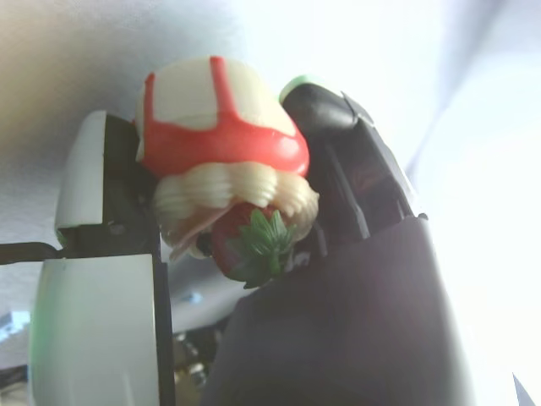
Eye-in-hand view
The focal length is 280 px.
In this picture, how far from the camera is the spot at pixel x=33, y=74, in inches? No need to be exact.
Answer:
About 4 inches.
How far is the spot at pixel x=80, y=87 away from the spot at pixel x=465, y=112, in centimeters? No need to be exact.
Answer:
About 33 centimeters.
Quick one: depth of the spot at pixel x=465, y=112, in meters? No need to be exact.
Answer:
About 0.29 meters.
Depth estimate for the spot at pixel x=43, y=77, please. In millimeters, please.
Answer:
About 99 millimeters.
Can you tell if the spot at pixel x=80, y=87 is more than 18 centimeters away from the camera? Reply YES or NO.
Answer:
NO.
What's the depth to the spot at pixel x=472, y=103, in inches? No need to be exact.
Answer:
About 11 inches.
